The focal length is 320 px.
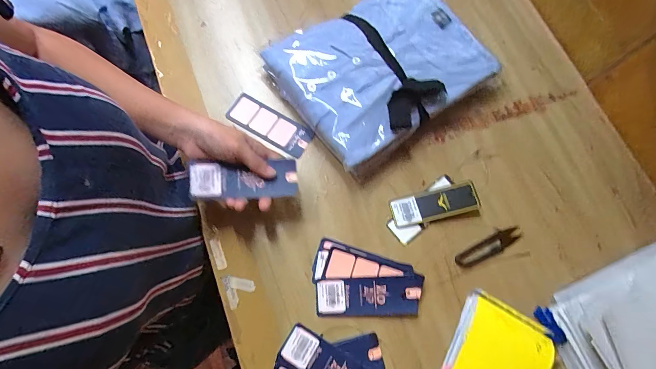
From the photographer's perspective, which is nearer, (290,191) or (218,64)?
(290,191)

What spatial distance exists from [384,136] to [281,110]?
0.491 feet

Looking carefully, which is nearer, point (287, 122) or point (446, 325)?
point (446, 325)

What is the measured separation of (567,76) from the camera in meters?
0.492

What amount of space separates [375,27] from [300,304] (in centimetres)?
37.7

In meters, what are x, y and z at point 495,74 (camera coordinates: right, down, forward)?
(0.237, -0.156, 0.457)

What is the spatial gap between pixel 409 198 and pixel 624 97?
1.173 ft

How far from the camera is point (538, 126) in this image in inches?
18.56

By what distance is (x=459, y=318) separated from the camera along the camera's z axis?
0.388m

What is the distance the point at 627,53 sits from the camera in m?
0.453

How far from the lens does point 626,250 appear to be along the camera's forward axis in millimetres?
430

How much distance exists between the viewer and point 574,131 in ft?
1.568

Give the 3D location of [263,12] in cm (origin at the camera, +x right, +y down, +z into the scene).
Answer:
(-10.3, -27.3, 51.4)

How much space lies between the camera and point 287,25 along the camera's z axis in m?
0.507

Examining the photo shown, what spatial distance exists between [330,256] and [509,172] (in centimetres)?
27.7

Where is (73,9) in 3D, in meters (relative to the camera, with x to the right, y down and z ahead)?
(-0.422, -0.291, 0.536)

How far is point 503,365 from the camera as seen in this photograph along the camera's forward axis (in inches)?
14.25

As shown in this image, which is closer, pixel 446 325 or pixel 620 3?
pixel 446 325

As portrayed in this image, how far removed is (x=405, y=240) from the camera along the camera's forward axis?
1.368ft

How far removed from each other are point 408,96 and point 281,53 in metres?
0.180

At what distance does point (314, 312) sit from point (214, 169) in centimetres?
20.4
